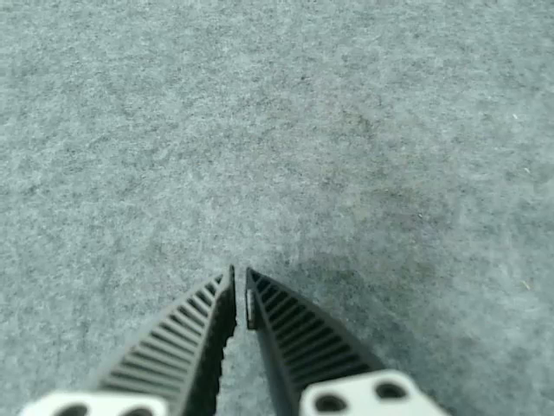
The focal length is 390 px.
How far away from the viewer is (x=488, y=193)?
166mm

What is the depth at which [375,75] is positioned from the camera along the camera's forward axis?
19.8 centimetres

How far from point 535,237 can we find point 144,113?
0.183 m

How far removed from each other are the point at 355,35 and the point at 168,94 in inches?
4.12

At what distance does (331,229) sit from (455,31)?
0.133 metres

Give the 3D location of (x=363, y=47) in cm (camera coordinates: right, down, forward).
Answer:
(4.6, -8.5, 20.7)

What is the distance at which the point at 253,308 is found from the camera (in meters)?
0.111

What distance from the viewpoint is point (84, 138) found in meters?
0.191

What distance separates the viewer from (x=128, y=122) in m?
0.194

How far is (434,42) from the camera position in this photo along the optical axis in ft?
0.675

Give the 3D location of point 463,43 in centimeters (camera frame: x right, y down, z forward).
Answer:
(9.8, -8.6, 20.4)

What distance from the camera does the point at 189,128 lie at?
0.622ft

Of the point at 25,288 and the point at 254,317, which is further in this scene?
the point at 25,288

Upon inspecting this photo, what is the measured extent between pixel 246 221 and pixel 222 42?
10.9cm

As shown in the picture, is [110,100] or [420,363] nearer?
[420,363]

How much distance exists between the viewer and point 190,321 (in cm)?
9.8

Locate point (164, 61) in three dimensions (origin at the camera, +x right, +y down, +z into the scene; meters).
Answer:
(-0.060, -0.079, 0.211)

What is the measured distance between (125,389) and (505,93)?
0.660ft

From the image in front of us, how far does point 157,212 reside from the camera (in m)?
0.170

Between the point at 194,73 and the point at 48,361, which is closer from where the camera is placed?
the point at 48,361

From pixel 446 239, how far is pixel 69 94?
196mm
